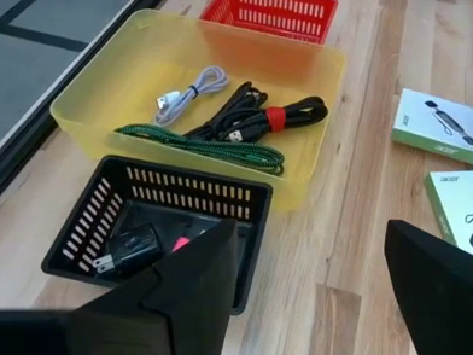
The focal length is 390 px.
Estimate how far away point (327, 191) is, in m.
0.398
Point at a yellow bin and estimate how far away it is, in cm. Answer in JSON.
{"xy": [151, 59], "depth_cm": 48.5}
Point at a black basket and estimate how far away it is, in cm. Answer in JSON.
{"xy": [138, 191], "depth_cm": 36.5}
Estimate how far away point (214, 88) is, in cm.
46.2
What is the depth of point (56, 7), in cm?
204.1
